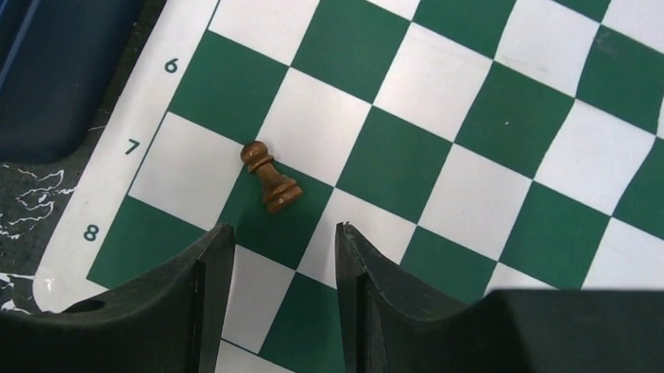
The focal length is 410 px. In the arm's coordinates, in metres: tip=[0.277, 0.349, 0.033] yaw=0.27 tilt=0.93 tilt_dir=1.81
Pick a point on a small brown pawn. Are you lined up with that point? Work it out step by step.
Small brown pawn: at (280, 189)
Spot straight below the gripper: (281, 228)
Error right in the picture ≈ 0.000 m
Error up in the picture ≈ 0.015 m
Picture right, in the arm's axes = (cos(yaw), sin(yaw)) = (cos(0.27), sin(0.27)) = (0.964, 0.267)
Picture up, in the arm's axes = (-sin(yaw), cos(yaw)) = (-0.267, 0.964)
Move = error right · picture right + error up · picture up = 0.000 · (0.964, 0.267) + 0.015 · (-0.267, 0.964) = (-0.004, 0.014) m
Target = tip + move = (0.277, 0.349) + (-0.004, 0.014) = (0.273, 0.363) m
Distance to move = √((-0.004)² + 0.014²) = 0.015 m
Lined up (within 0.02 m)? 0.015 < 0.02, so yes
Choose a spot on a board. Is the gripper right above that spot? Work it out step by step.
Board: at (462, 85)
Spot straight below the gripper: (281, 228)
Error right in the picture ≈ 0.074 m
Error up in the picture ≈ 0.057 m
Picture right, in the arm's axes = (cos(yaw), sin(yaw)) = (cos(0.27), sin(0.27)) = (0.964, 0.267)
Picture up, in the arm's axes = (-sin(yaw), cos(yaw)) = (-0.267, 0.964)
Move = error right · picture right + error up · picture up = 0.074 · (0.964, 0.267) + 0.057 · (-0.267, 0.964) = (0.056, 0.075) m
Target = tip + move = (0.277, 0.349) + (0.056, 0.075) = (0.333, 0.424) m
Distance to move = √(0.056² + 0.075²) = 0.094 m
Lined up (within 0.02 m)? 0.094 ≥ 0.02, so no
